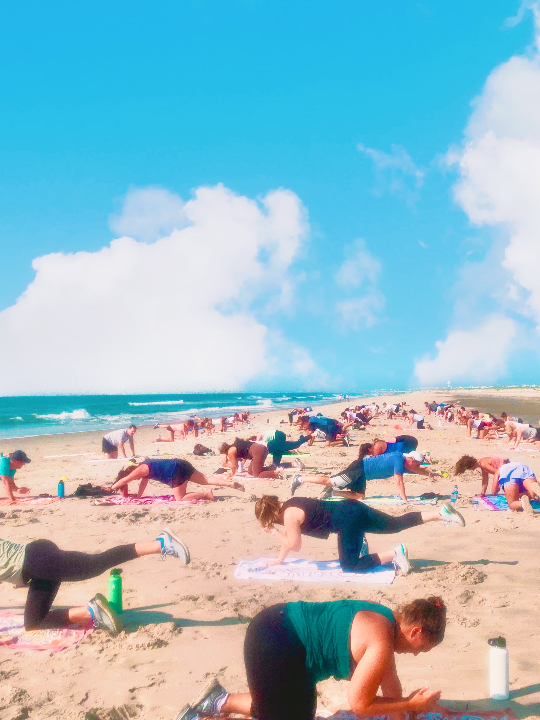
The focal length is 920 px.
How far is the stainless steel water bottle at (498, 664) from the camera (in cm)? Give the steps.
Endpoints: (497, 636), (499, 700)
True size ~ 31.1 cm
Size in the image = sqrt((499 - 497)**2 + (700 - 636)**2) = 64 px
Distance from the camera = focal length * true size / size in the image = 920 * 31.1 / 64 = 447.1 cm
